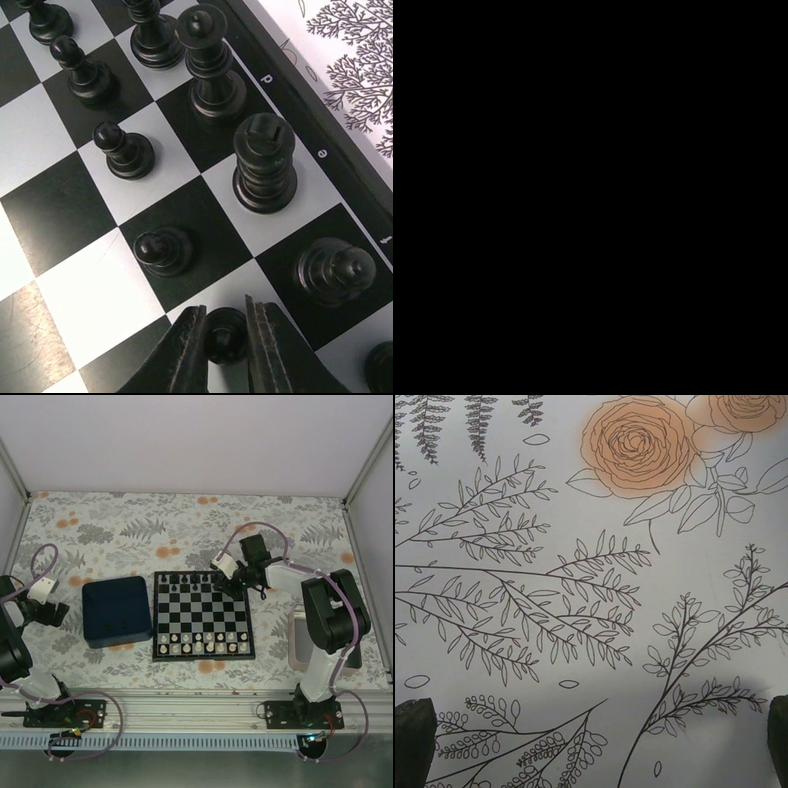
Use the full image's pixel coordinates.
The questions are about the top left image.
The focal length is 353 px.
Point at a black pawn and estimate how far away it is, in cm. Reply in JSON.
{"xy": [225, 333], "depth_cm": 9.2}
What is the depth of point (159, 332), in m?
0.10
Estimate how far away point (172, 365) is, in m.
0.06
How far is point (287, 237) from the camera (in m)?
0.11
